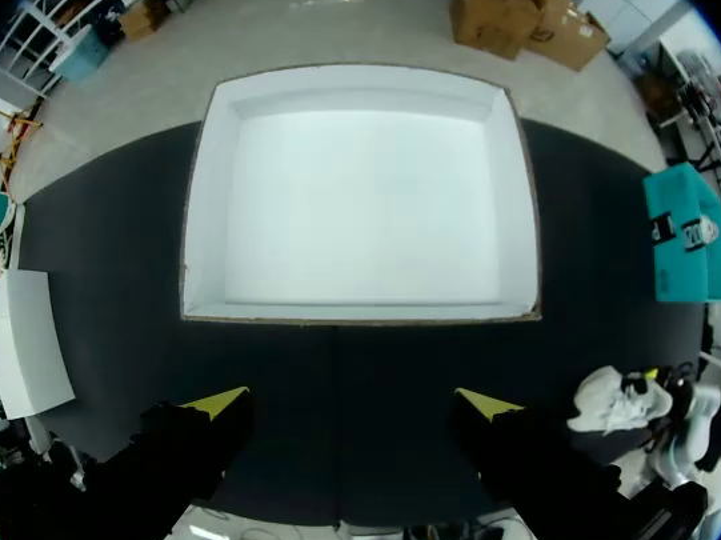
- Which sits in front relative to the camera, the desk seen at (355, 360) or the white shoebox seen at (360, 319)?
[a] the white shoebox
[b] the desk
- [a] the white shoebox
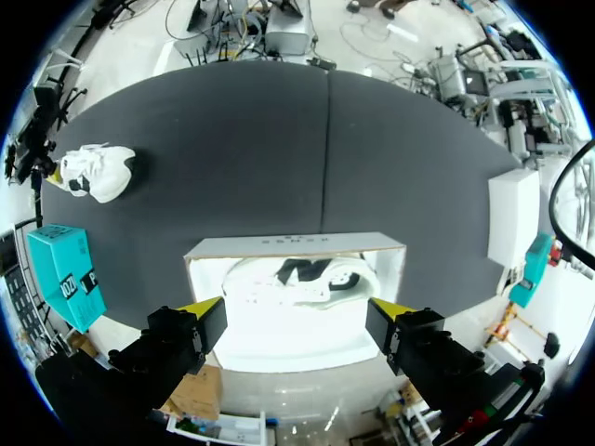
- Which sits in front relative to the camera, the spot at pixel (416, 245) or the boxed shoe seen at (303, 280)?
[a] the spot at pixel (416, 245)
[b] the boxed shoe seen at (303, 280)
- [b] the boxed shoe seen at (303, 280)
